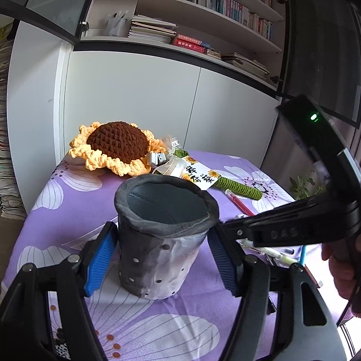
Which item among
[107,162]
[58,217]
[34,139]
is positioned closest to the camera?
[58,217]

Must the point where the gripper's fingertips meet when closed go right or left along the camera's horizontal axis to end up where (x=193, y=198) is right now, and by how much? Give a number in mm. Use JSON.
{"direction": "right", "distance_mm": 22}

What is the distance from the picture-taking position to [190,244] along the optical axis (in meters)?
0.096

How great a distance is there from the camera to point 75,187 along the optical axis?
9.72 inches

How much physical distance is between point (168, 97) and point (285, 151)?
0.704 meters

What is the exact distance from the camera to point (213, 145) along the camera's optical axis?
796 mm

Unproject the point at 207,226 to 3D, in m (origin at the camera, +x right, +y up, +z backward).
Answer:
(0.017, -0.028, -0.099)

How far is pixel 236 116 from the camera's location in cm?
74.8

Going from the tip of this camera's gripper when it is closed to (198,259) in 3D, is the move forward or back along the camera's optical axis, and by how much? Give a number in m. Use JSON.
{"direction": "forward", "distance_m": 0.058}

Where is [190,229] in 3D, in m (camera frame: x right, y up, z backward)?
(0.006, -0.028, -0.093)

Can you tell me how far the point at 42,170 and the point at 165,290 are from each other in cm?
68.2

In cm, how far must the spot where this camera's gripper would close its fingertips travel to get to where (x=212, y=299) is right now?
9.9

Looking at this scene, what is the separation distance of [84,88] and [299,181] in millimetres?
896

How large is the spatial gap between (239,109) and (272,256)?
2.343 ft

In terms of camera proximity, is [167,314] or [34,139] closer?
[167,314]

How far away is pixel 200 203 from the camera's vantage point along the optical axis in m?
0.124

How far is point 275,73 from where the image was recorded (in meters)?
0.738

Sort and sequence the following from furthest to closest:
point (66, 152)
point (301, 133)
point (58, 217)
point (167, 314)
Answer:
1. point (66, 152)
2. point (58, 217)
3. point (167, 314)
4. point (301, 133)

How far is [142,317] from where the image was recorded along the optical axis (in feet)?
0.361

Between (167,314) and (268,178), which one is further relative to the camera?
(268,178)

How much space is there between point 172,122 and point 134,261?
25.30 inches

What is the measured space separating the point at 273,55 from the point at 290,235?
1128 millimetres

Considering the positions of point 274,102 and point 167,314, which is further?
point 274,102

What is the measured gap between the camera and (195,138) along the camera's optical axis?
747 millimetres

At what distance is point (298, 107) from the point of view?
8.9 cm

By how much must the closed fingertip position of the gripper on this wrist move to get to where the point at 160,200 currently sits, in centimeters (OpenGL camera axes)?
(-0.4, 1.9, -0.9)

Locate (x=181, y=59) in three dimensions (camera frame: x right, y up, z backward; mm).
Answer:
(15, 486, -560)
